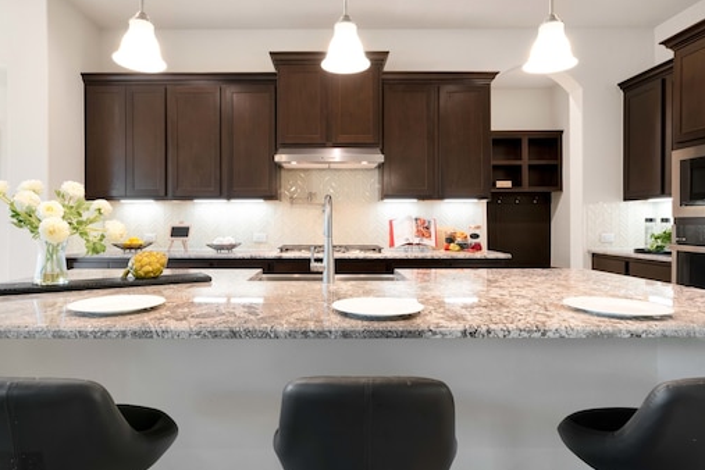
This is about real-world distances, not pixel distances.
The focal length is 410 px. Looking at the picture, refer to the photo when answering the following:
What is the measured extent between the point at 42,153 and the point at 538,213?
557 centimetres

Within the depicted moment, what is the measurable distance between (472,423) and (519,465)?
0.82ft

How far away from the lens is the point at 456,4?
342cm

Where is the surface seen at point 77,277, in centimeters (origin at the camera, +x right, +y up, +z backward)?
(-127, -19, -183)

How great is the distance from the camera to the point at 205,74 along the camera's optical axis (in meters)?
3.48

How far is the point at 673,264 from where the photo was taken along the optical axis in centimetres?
302

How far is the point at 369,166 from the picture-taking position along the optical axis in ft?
12.1

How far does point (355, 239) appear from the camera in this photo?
13.0 feet

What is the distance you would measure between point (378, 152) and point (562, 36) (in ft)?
6.08

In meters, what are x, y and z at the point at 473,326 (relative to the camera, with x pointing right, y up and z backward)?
(0.30, -0.23, -1.07)

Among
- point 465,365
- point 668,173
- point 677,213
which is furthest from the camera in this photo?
point 668,173

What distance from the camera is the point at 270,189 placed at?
3.59 metres

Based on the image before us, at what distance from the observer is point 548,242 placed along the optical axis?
5.65 m

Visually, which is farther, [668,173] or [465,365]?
[668,173]

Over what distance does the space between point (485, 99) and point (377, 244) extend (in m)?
1.62

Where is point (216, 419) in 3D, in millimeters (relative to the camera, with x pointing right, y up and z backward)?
(-502, -672, -1502)

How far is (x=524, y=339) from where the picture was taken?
60.3 inches

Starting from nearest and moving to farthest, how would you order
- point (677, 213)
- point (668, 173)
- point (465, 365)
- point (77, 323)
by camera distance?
point (77, 323)
point (465, 365)
point (677, 213)
point (668, 173)

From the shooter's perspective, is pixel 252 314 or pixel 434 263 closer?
pixel 252 314

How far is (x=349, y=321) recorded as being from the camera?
3.62 feet

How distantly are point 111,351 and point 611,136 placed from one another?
4382mm

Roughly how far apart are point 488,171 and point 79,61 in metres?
3.72

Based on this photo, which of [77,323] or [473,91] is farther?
[473,91]
